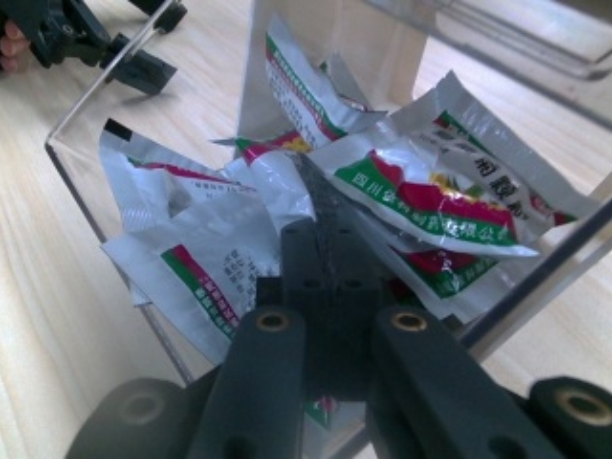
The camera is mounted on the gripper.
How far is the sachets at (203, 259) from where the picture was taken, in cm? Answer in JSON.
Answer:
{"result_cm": 10.8}
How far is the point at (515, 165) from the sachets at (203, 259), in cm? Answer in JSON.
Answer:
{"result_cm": 10.7}
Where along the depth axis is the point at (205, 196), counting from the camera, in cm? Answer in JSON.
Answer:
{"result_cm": 14.1}
